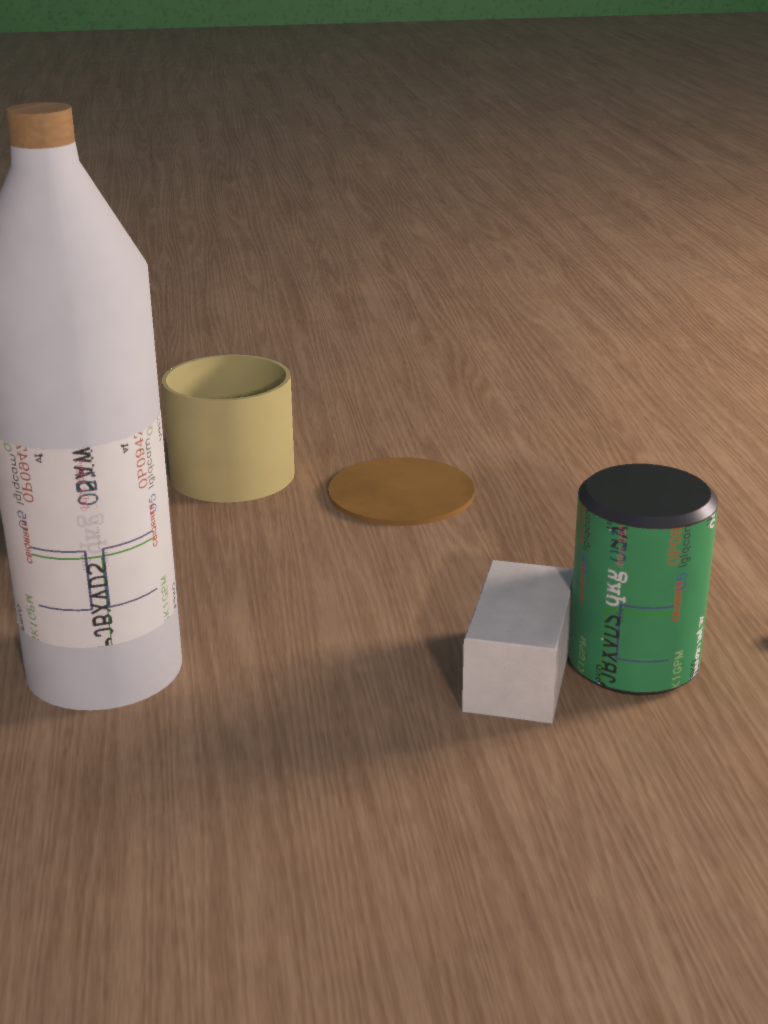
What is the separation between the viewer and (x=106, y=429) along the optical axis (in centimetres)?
67.5

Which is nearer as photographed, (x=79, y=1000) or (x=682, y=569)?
(x=79, y=1000)

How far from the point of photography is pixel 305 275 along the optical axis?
1.460 meters

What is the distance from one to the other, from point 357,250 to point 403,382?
415 mm

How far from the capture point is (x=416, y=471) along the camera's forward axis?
1.003m

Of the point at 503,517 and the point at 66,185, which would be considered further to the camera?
the point at 503,517

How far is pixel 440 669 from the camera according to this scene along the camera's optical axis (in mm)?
775

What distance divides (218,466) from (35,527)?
0.272m

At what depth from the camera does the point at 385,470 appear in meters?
1.005

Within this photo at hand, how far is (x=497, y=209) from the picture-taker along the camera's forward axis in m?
1.705

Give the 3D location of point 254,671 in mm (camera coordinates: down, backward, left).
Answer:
(91, -774, 74)

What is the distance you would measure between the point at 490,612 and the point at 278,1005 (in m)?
0.256

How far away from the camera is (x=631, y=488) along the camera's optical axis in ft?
2.398

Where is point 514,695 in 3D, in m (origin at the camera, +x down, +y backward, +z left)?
(0.097, -0.724, -0.069)

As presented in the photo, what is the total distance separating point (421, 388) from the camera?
1163mm

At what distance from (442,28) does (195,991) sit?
3009mm

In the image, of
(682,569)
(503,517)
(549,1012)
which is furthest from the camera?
(503,517)
